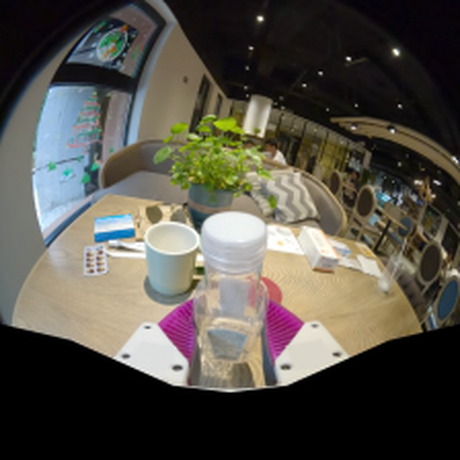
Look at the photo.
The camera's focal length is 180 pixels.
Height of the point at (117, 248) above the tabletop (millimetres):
0
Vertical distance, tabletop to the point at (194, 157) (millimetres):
181
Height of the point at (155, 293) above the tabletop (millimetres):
0
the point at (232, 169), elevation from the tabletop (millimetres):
172
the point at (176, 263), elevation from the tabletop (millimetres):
79
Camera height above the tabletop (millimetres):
253
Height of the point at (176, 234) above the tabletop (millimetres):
78
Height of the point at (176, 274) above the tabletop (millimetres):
57
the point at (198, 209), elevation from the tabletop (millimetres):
47
